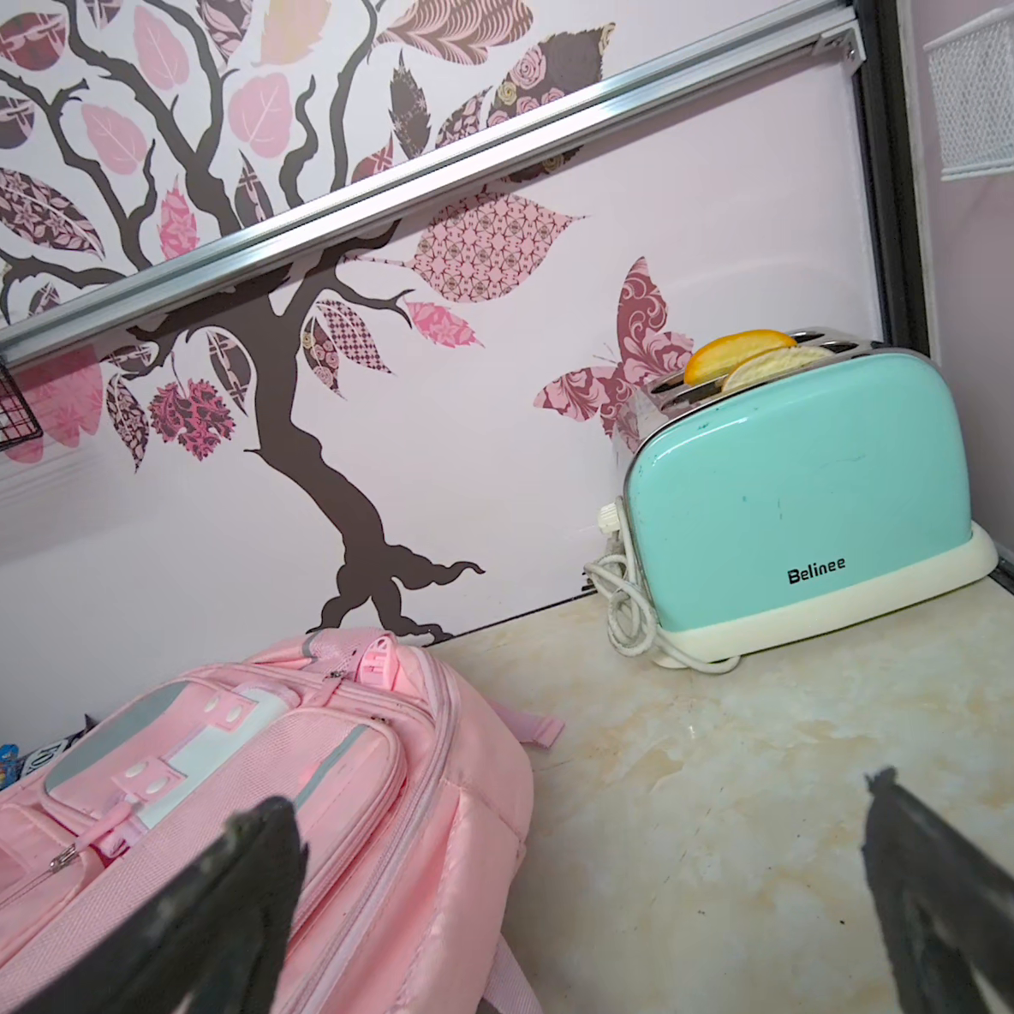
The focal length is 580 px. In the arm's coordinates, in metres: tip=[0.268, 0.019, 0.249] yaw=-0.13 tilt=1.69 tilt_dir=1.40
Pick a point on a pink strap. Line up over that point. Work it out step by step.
Pink strap: pixel (510, 993)
Where the gripper would land: below the picture
Offset right in the picture ≈ -0.096 m
Offset up in the picture ≈ 0.101 m
Picture right, in the arm's axes = (cos(yaw), sin(yaw)) = (cos(-0.13), sin(-0.13)) = (0.992, -0.130)
Picture up, in the arm's axes = (-sin(yaw), cos(yaw)) = (0.130, 0.992)
Move = offset right × picture right + offset up × picture up = -0.096 × (0.992, -0.130) + 0.101 × (0.130, 0.992) = (-0.082, 0.113) m
Goal = tip + move = (0.268, 0.019) + (-0.082, 0.113) = (0.186, 0.132) m
Length of the move = √((-0.082)² + 0.113²) = 0.140 m
Lined up to begin with (within 0.02 m)? 0.140 ≥ 0.02, so no
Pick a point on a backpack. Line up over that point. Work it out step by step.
Backpack: pixel (345, 725)
Where the gripper would land: below the picture
Offset right in the picture ≈ -0.215 m
Offset up in the picture ≈ 0.248 m
Picture right, in the arm's axes = (cos(yaw), sin(yaw)) = (cos(-0.13), sin(-0.13)) = (0.992, -0.130)
Picture up, in the arm's axes = (-sin(yaw), cos(yaw)) = (0.130, 0.992)
Move = offset right × picture right + offset up × picture up = -0.215 × (0.992, -0.130) + 0.248 × (0.130, 0.992) = (-0.181, 0.274) m
Goal = tip + move = (0.268, 0.019) + (-0.181, 0.274) = (0.087, 0.293) m
Length of the move = √((-0.181)² + 0.274²) = 0.328 m
Lined up to begin with (within 0.02 m)? 0.328 ≥ 0.02, so no
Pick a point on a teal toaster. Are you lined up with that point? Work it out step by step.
Teal toaster: pixel (790, 522)
Where the gripper would land: below the picture
Offset right in the picture ≈ 0.120 m
Offset up in the picture ≈ 0.332 m
Picture right, in the arm's axes = (cos(yaw), sin(yaw)) = (cos(-0.13), sin(-0.13)) = (0.992, -0.130)
Picture up, in the arm's axes = (-sin(yaw), cos(yaw)) = (0.130, 0.992)
Move = offset right × picture right + offset up × picture up = 0.120 × (0.992, -0.130) + 0.332 × (0.130, 0.992) = (0.162, 0.314) m
Goal = tip + move = (0.268, 0.019) + (0.162, 0.314) = (0.430, 0.333) m
Length of the move = √(0.162² + 0.314²) = 0.353 m
Lined up (within 0.02 m)? 0.353 ≥ 0.02, so no
